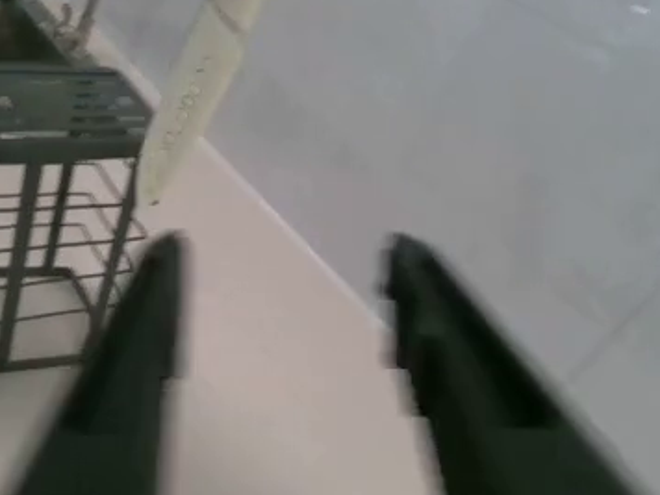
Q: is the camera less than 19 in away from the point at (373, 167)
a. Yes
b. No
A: b.
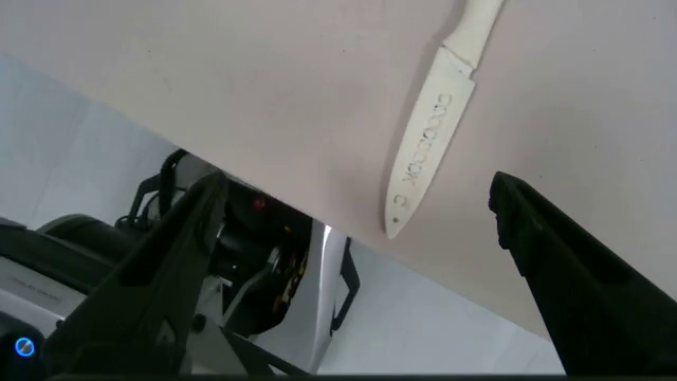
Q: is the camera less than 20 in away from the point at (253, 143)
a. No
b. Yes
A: b.
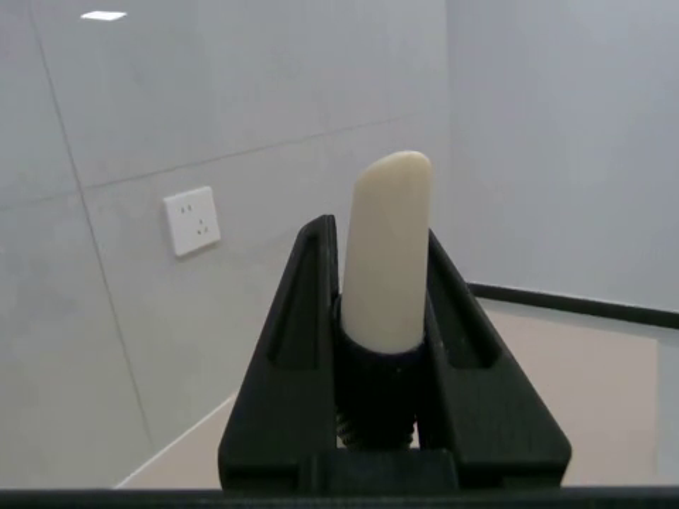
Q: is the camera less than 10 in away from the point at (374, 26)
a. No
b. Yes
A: a.
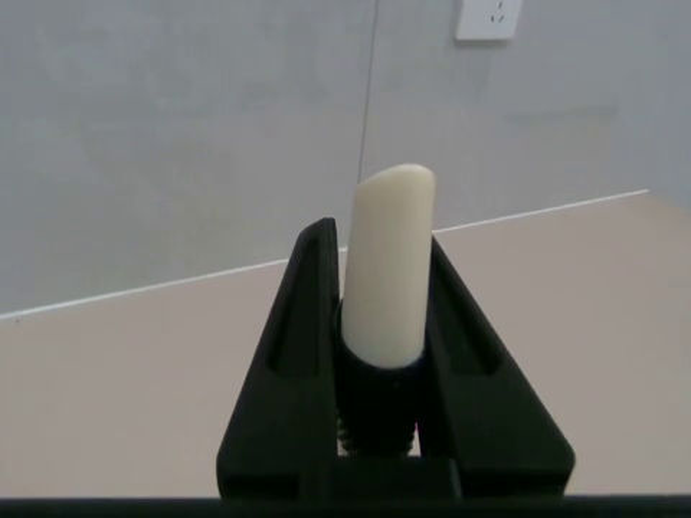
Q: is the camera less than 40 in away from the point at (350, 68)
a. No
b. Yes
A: b.
